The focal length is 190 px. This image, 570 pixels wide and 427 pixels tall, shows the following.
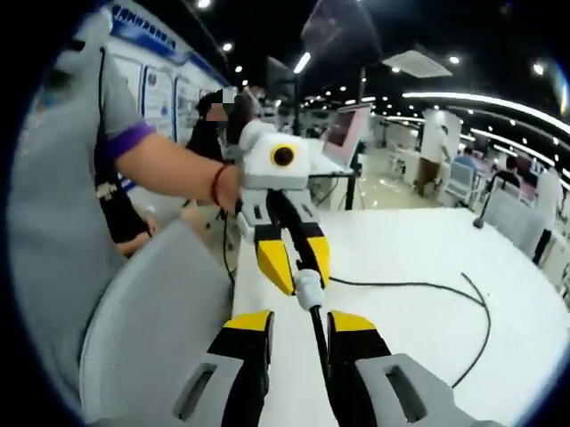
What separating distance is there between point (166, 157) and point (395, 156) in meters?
4.89

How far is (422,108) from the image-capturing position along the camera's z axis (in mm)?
3919

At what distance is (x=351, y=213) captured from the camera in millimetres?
652

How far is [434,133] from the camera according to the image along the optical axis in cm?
259.0

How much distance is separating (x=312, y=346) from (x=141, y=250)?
11.56 inches

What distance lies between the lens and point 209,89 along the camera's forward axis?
2.57 meters

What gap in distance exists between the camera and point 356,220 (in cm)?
60.7

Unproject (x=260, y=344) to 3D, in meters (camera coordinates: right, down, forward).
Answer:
(-0.014, 0.054, 0.070)

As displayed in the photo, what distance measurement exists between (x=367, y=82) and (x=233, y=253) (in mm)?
5164

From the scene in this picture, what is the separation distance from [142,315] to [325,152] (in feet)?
2.77

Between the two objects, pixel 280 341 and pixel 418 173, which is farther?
pixel 418 173

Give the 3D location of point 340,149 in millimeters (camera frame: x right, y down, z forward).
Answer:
(175, -266, 646)

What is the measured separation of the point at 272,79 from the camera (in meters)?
1.06

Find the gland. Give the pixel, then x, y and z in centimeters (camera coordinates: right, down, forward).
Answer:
[307,291], at (1.0, 5.0, 12.9)

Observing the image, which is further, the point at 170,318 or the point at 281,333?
the point at 281,333

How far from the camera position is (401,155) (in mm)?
3789

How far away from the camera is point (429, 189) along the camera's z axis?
2967mm

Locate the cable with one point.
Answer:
(320, 337)

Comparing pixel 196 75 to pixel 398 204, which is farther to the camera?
pixel 398 204
